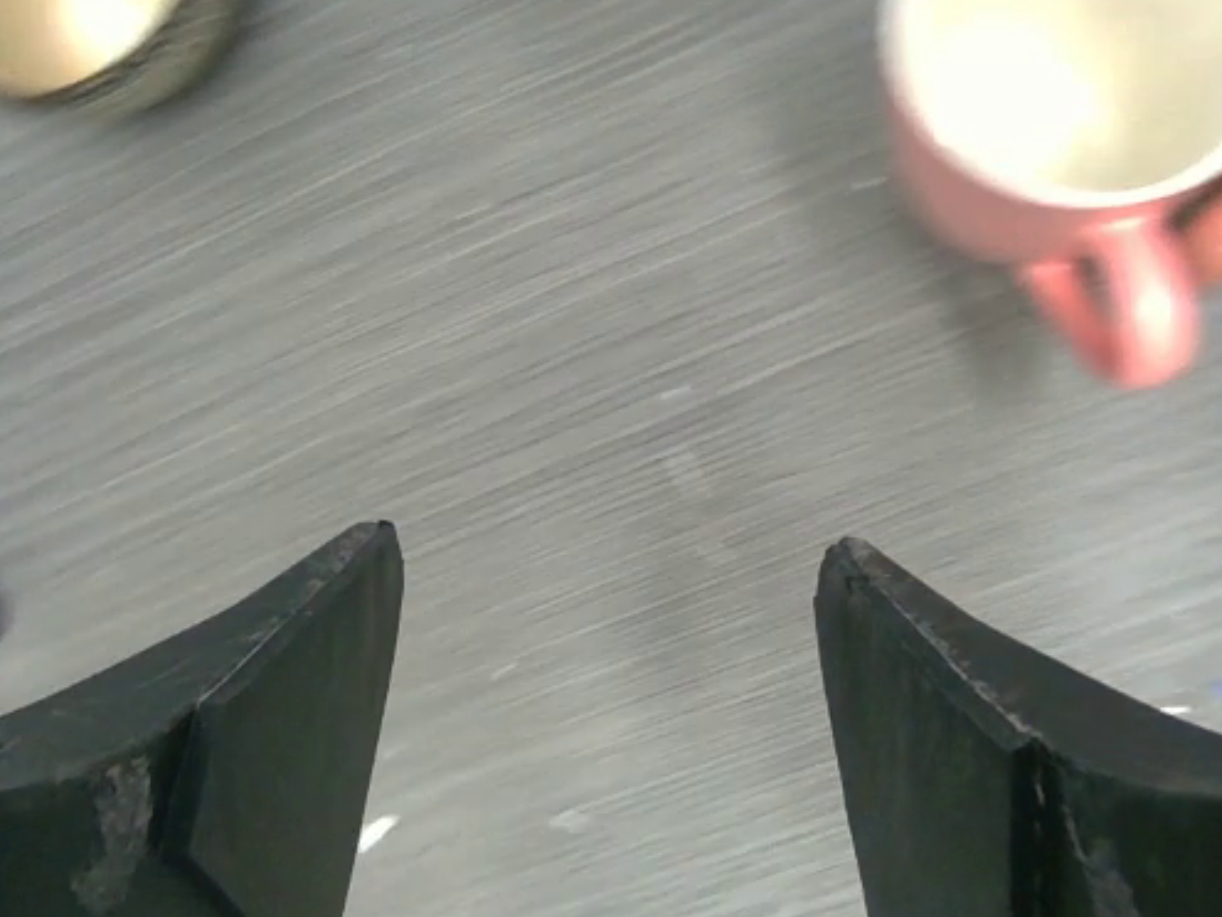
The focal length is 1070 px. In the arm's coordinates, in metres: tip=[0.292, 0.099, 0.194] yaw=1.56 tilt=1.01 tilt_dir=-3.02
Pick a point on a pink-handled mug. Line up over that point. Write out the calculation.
Pink-handled mug: pixel (1097, 43)
Where the gripper would land: (740, 559)
Gap right in the picture: about 0.092 m
Gap up in the picture: about 0.115 m
Picture right, in the arm's axes = (cos(yaw), sin(yaw)) = (cos(1.56), sin(1.56)) = (0.011, 1.000)
Picture up, in the arm's axes = (-sin(yaw), cos(yaw)) = (-1.000, 0.011)
Move = gap right * picture right + gap up * picture up = 0.092 * (0.011, 1.000) + 0.115 * (-1.000, 0.011) = (-0.114, 0.093) m
New position = tip + move = (0.292, 0.099) + (-0.114, 0.093) = (0.178, 0.192) m
Length of the move = sqrt((-0.114)^2 + 0.093^2) = 0.147 m
Lined up before the move (within 0.02 m)? 0.147 >= 0.02, so no
